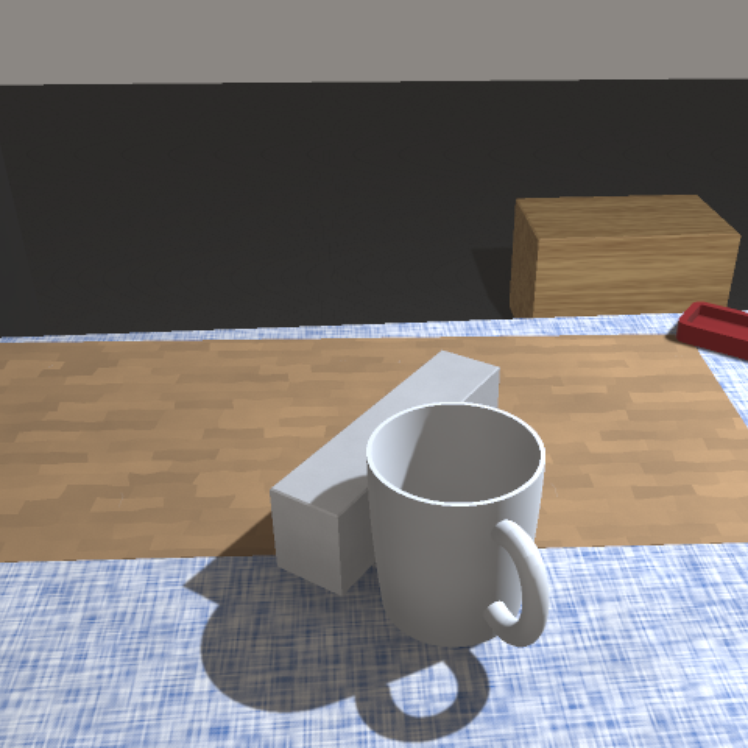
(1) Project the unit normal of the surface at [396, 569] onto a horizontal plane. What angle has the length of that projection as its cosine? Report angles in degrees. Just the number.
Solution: 4
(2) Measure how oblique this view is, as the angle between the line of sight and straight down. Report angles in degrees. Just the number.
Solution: 60
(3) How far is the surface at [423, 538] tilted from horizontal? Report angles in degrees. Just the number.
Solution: 88
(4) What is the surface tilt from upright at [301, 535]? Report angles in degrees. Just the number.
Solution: 0
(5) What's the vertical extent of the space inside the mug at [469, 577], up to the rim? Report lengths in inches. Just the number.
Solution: 2.8
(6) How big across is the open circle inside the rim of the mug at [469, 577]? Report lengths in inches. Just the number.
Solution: 2.6
